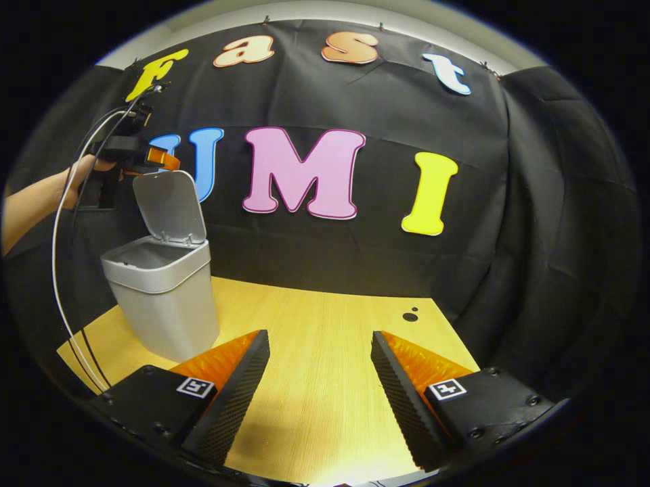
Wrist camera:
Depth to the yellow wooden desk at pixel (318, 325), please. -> roughly 0.602 m
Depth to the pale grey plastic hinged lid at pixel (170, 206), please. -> roughly 0.365 m
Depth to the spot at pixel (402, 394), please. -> roughly 0.072 m
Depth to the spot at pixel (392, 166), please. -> roughly 0.599 m
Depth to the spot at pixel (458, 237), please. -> roughly 0.691 m
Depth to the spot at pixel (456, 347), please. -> roughly 0.508 m
